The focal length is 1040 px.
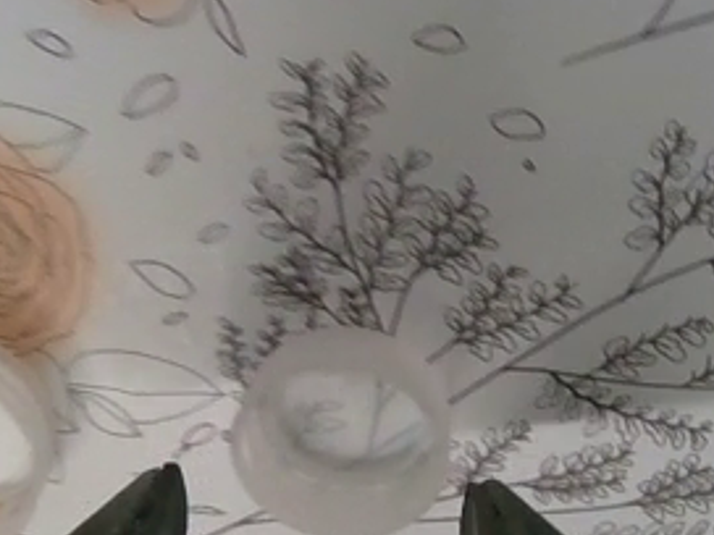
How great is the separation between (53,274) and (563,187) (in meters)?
0.08

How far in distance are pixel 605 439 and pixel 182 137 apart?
0.257ft

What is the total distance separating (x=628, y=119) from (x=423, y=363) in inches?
1.84

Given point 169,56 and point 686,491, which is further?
point 686,491

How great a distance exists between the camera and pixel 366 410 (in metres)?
0.16

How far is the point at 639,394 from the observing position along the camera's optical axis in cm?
15.5

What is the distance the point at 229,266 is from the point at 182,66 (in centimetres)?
3.0

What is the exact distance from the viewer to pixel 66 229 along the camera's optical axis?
0.507 ft

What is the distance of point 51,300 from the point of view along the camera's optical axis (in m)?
0.16

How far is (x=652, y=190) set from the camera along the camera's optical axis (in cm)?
14.1

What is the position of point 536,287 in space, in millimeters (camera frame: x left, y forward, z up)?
(-26, 149, -3)

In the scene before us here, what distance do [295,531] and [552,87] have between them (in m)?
0.09

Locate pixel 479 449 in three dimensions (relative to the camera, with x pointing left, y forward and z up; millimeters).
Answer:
(-19, 163, -29)

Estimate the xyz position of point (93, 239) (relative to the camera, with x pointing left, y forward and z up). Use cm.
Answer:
(3.9, 15.5, 0.4)

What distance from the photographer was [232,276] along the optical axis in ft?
0.51

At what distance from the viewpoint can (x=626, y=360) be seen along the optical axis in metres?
0.15

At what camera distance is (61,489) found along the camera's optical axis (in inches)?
7.00

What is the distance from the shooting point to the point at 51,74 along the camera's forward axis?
144 mm

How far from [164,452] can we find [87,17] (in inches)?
2.82

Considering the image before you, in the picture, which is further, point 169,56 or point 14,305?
point 14,305
